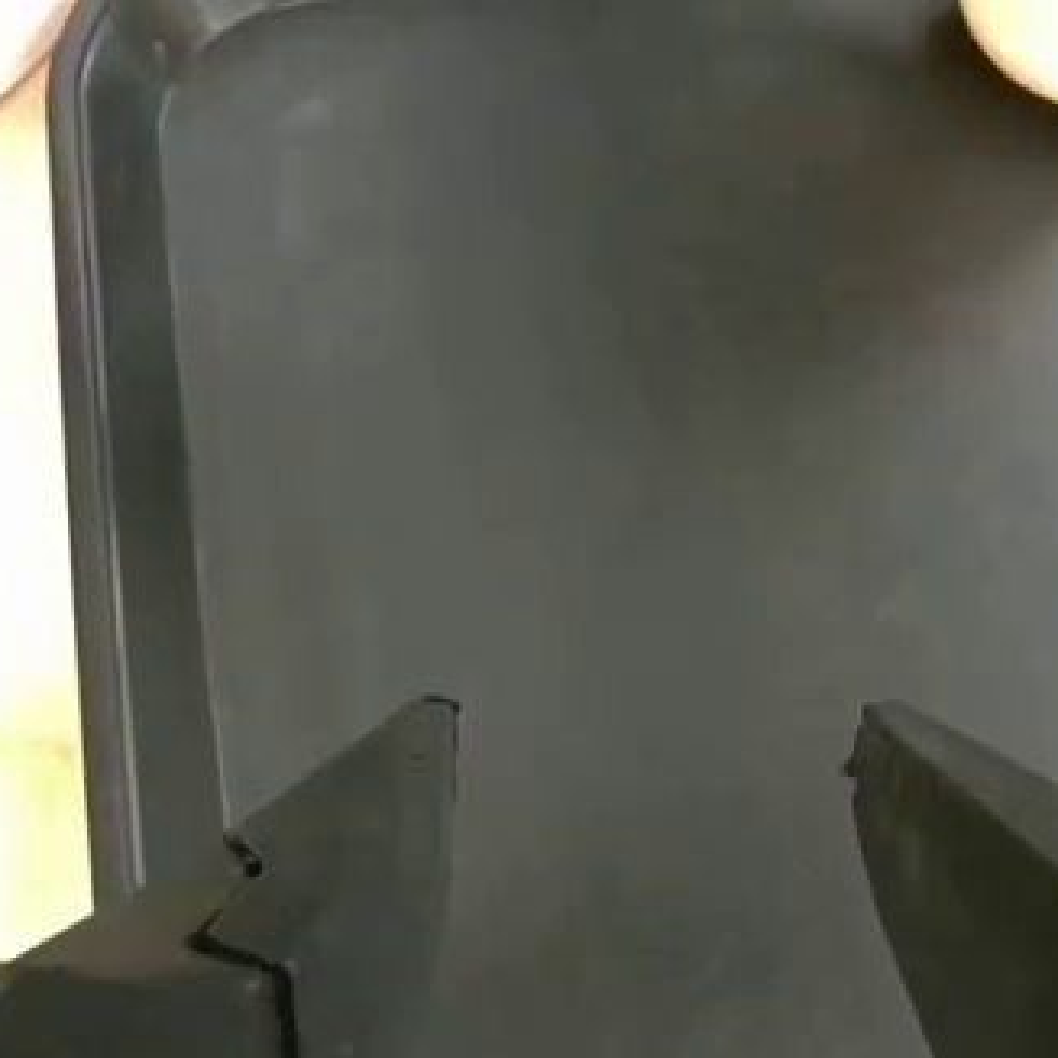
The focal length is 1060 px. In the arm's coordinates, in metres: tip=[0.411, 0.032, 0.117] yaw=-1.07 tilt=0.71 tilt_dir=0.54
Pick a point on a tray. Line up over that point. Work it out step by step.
Tray: pixel (703, 383)
Going straight down, the gripper lands at: (646, 866)
Gap right in the image ~ 0.016 m
Gap up in the image ~ 0.115 m
Image right, in the arm's axes = (cos(yaw), sin(yaw)) = (cos(-1.07), sin(-1.07)) = (0.480, -0.877)
Image up, in the arm's axes = (-sin(yaw), cos(yaw)) = (0.877, 0.480)
Move = gap right * image right + gap up * image up = 0.016 * (0.480, -0.877) + 0.115 * (0.877, 0.480) = (0.109, 0.041) m
Target = tip + move = (0.411, 0.032) + (0.109, 0.041) = (0.520, 0.073) m
Distance to move = sqrt(0.109**2 + 0.041**2) = 0.116 m
Lined up before moving (within 0.02 m)? 0.116 >= 0.02, so no
